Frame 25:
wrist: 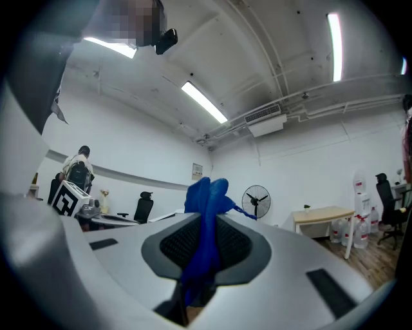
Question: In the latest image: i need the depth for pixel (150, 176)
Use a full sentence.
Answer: Pixel (150, 176) lies at roughly 2.09 meters from the camera.

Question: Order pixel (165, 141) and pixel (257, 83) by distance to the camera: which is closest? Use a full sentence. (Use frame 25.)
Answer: Comparing pixel (165, 141) with pixel (257, 83), the nearer to the camera is pixel (257, 83).

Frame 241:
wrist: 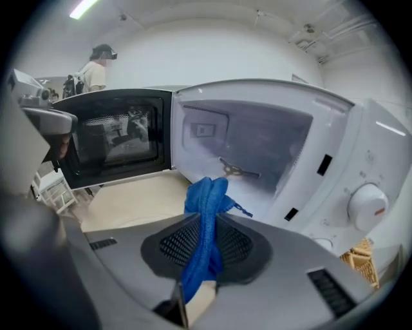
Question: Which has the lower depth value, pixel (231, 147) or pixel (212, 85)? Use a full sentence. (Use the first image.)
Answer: Weighing pixel (231, 147) against pixel (212, 85) for camera distance, the nearer is pixel (212, 85).

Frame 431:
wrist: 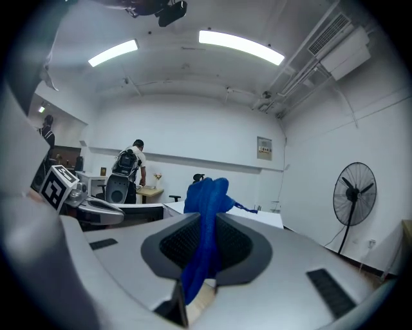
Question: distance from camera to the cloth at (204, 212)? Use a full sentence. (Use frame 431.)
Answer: The distance from the camera to the cloth at (204, 212) comes out to 0.11 meters.

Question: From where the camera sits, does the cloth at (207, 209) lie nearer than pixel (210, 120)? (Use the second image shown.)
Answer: yes

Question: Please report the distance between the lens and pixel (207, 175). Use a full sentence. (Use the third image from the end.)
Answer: Pixel (207, 175) has a depth from the camera of 3.58 meters.

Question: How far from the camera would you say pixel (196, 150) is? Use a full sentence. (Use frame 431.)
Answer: The range from the camera to pixel (196, 150) is 2.03 meters.

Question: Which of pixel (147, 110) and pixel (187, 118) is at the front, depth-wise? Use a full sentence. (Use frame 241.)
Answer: From the camera's viewpoint, the closer of pixel (147, 110) and pixel (187, 118) is pixel (147, 110).

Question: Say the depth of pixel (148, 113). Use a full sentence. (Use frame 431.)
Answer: The estimated depth of pixel (148, 113) from the camera is 1.99 meters.

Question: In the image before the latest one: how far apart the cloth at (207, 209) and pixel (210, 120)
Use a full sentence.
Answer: The vector from the cloth at (207, 209) to pixel (210, 120) has a length of 0.34 meters.

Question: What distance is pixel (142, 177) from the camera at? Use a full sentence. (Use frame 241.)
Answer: From where the picture was taken, pixel (142, 177) is about 0.27 meters away.

